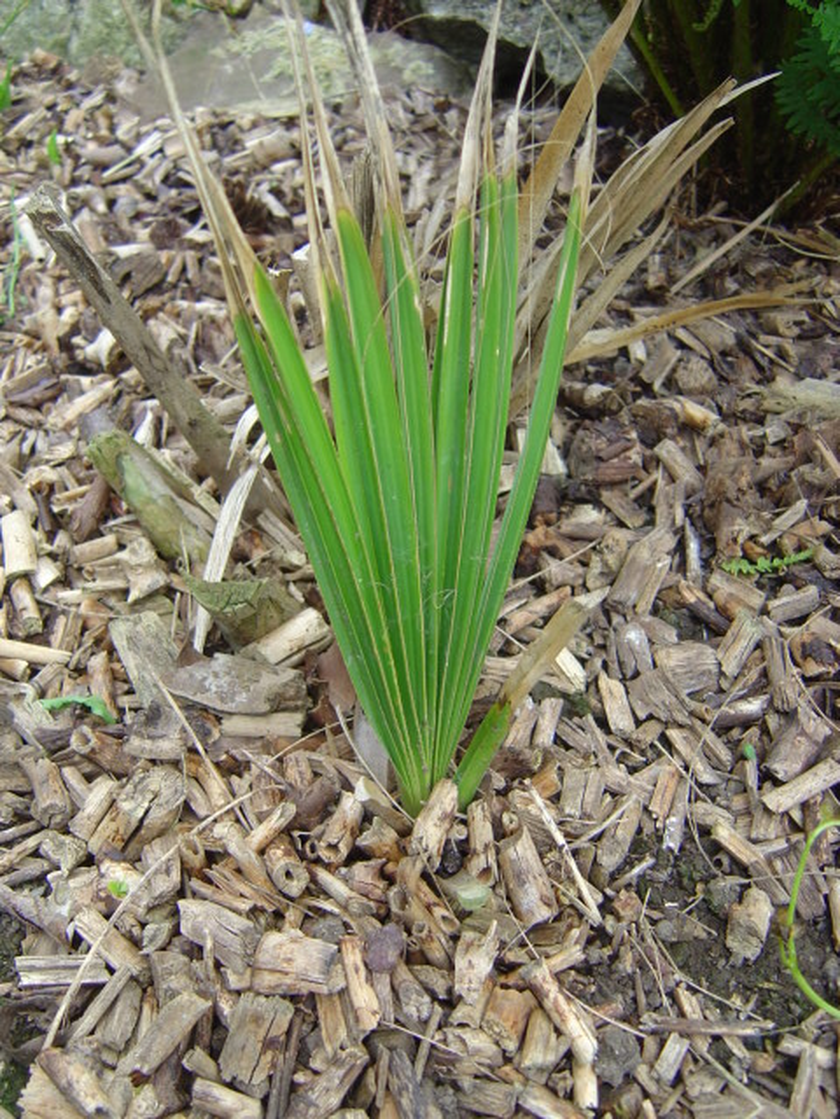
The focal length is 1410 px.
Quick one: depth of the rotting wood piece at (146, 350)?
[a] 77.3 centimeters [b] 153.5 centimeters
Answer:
[a] 77.3 centimeters
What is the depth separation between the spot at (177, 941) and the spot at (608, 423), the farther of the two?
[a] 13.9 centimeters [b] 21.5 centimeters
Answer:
[b] 21.5 centimeters
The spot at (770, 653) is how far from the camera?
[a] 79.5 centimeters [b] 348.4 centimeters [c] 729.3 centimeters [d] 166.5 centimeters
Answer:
[a] 79.5 centimeters
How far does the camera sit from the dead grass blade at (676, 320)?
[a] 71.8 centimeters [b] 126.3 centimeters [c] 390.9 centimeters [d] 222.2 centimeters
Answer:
[a] 71.8 centimeters
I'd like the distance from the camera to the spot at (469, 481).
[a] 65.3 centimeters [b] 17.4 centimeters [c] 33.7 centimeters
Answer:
[a] 65.3 centimeters
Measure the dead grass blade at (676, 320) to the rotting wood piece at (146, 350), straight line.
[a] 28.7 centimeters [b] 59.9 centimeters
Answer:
[a] 28.7 centimeters
